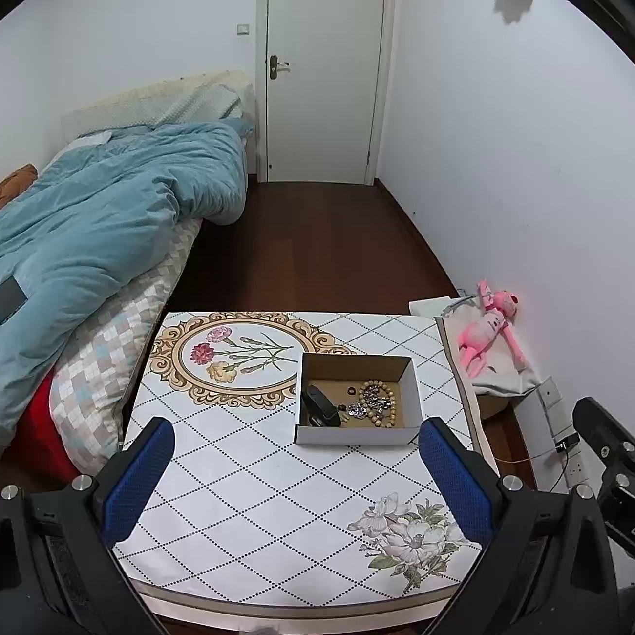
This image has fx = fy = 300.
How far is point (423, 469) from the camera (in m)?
0.393
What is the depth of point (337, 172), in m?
2.116
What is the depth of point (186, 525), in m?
0.329
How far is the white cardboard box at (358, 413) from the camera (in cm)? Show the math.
Actual span ≈ 13.7 cm
Opposite edges: (357, 446), (360, 355)
Apparent span = sqrt((360 - 357)^2 + (446 - 355)^2) = 91 px
Depth = focal length * actual span / apparent span = 300 * 13.7 / 91 = 45.2 cm
